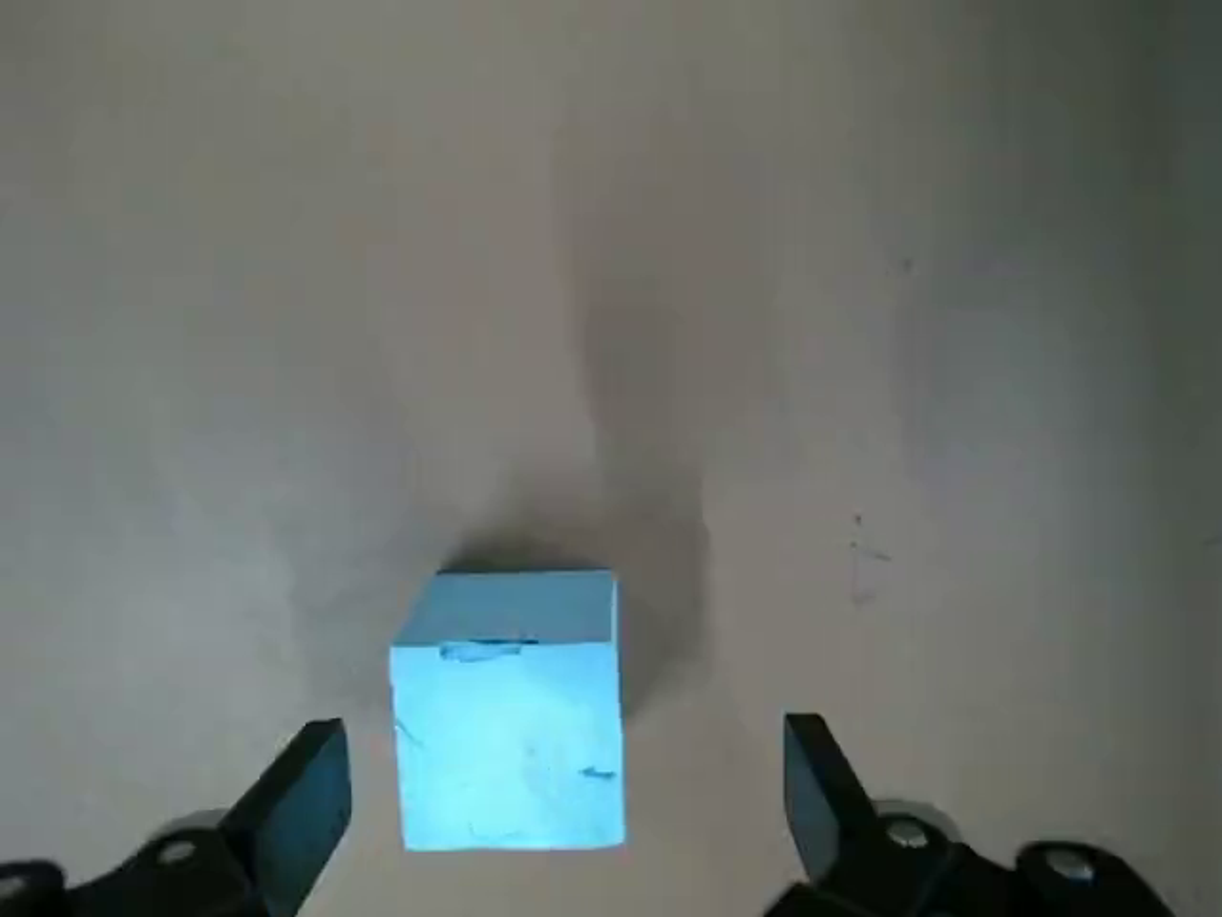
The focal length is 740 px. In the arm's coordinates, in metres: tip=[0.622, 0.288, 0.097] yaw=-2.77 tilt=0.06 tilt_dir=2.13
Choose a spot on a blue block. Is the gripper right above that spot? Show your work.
Blue block: at (510, 707)
Going straight down, the gripper lands at: (576, 681)
Offset right in the image ≈ -0.015 m
Offset up in the image ≈ -0.006 m
Image right, in the arm's axes = (cos(yaw), sin(yaw)) = (cos(-2.77), sin(-2.77)) = (-0.932, -0.363)
Image up, in the arm's axes = (-sin(yaw), cos(yaw)) = (0.363, -0.932)
Move = offset right × image right + offset up × image up = -0.015 × (-0.932, -0.363) + (-0.006) × (0.363, -0.932) = (0.012, 0.011) m
New position = tip + move = (0.622, 0.288) + (0.012, 0.011) = (0.634, 0.299) m
Distance to move = √(0.012² + 0.011²) = 0.016 m
Lined up (within 0.02 m)? 0.016 < 0.02, so yes
